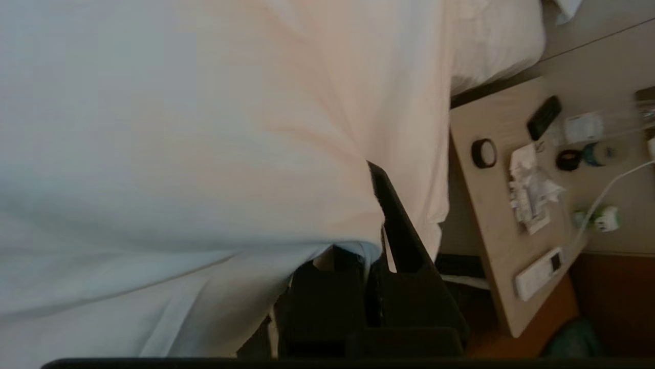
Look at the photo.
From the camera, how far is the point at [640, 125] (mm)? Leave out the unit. 736
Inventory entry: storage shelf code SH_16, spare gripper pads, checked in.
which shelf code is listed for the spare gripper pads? SH_16
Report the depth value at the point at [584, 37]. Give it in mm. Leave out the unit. 759
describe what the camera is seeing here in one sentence A dim, tilted view of white bedding filling most of the frame, with dark gripper parts at the bottom and a light wooden table holding assorted small items on the right.
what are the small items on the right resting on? They're on a light wooden tabletop.
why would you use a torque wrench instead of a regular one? It lets you tighten a fastener to a set torque so it's neither too loose nor over-tightened.
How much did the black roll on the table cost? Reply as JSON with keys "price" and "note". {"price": null, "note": "can't tell the price from a photo"}
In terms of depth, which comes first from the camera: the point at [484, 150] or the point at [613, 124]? point at [484, 150]
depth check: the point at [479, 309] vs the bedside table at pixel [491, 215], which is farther point at [479, 309]
